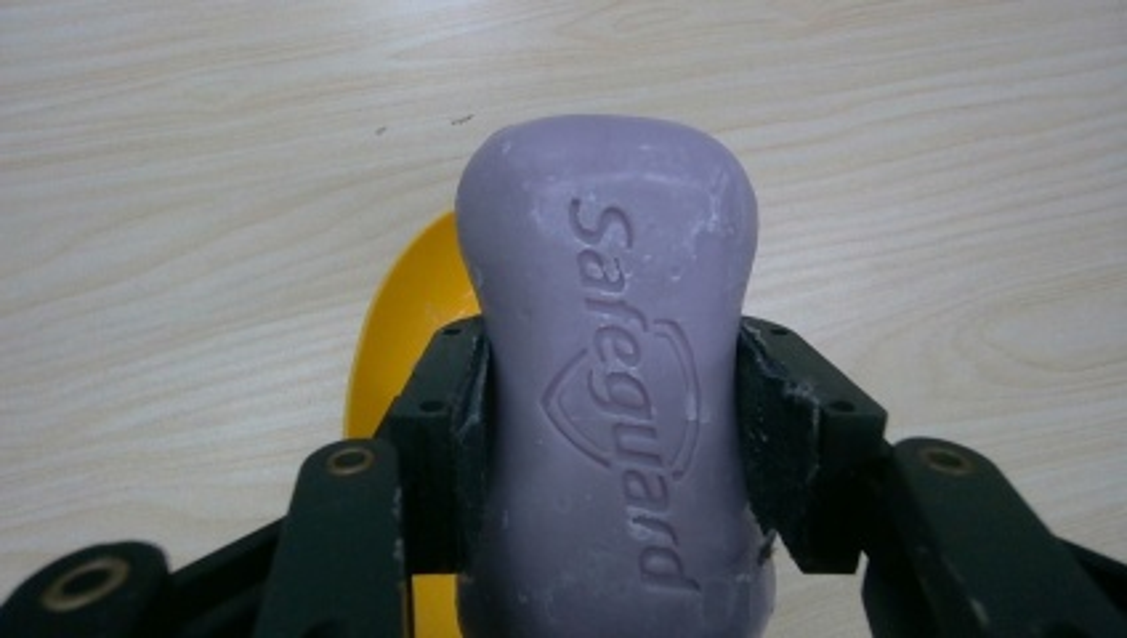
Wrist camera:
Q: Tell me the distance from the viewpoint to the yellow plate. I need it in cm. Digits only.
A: 16.7
